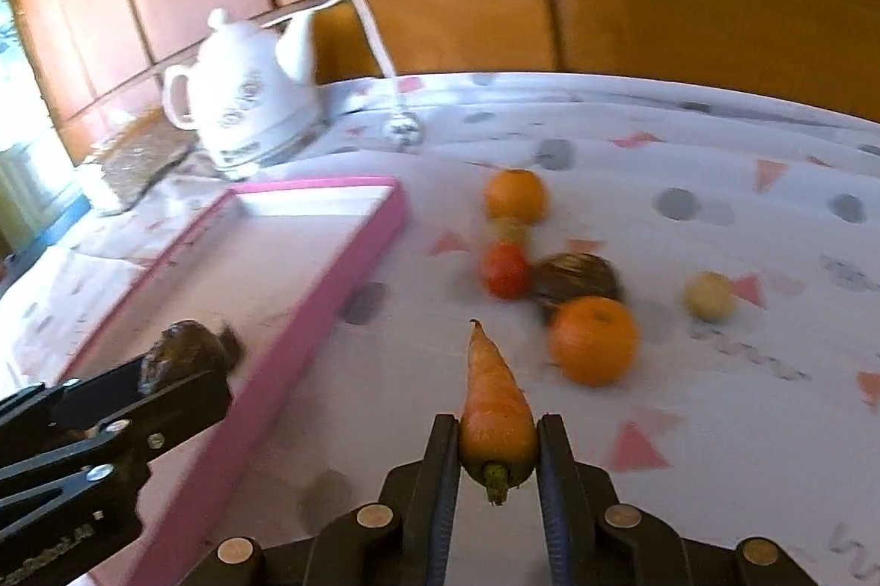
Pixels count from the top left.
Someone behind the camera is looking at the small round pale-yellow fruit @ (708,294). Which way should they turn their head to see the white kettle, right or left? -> Left
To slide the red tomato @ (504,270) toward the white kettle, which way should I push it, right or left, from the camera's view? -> Left
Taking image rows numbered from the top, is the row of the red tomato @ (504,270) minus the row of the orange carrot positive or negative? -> Negative
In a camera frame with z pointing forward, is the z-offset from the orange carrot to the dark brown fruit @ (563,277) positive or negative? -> Positive
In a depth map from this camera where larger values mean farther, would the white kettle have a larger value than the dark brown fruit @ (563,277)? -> Yes
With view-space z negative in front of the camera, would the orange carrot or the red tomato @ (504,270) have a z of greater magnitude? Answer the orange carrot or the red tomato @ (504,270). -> The red tomato
